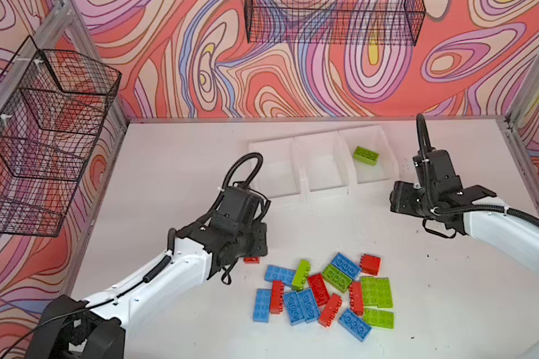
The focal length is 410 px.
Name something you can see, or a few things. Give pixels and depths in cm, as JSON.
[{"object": "small red lego brick", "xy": [368, 263], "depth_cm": 92.4}, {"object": "green lego brick narrow", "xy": [304, 266], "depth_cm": 91.3}, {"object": "blue lego brick", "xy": [348, 267], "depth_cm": 91.9}, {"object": "blue lego brick", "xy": [285, 275], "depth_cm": 90.5}, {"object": "large green lego brick", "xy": [376, 290], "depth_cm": 89.4}, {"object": "green lego brick", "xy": [375, 318], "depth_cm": 85.2}]
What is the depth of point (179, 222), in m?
0.644
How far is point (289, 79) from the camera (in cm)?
118.5
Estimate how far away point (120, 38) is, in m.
1.067
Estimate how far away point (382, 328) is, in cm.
84.9
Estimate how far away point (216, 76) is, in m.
1.165
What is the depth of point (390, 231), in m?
0.997
